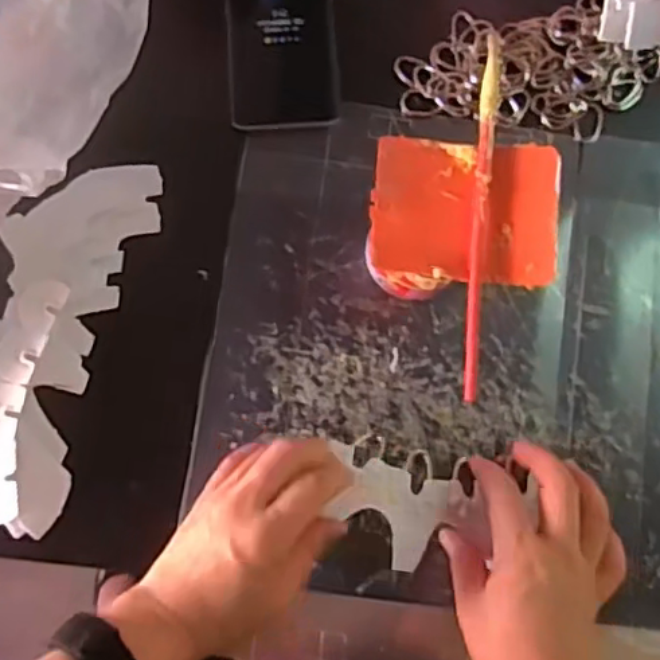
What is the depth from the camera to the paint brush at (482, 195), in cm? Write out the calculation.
Edges: (493, 33), (466, 403)
Physical size parallel to the image plane ≈ 20.4 cm
Size in the image = sqrt((493 - 466)^2 + (403 - 33)^2) = 371 px
Focal length ≈ 770 px
Distance from the camera = focal length * physical size / size in the image = 770 * 20.4 / 371 = 42.3 cm
